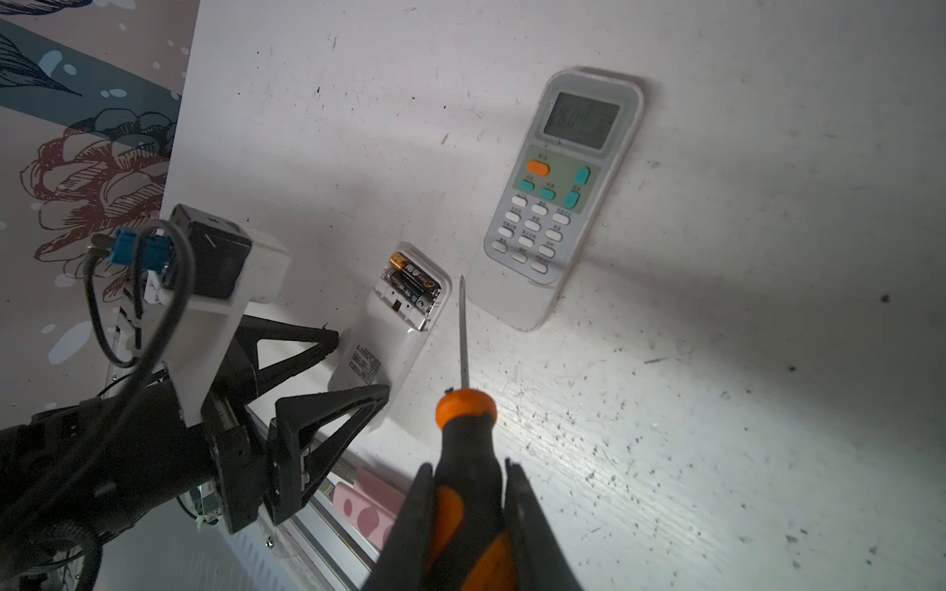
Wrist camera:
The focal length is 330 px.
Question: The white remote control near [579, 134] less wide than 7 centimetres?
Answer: Yes.

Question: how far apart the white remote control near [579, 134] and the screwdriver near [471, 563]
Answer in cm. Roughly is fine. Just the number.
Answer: 18

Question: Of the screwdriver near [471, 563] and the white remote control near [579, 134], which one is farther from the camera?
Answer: white remote control

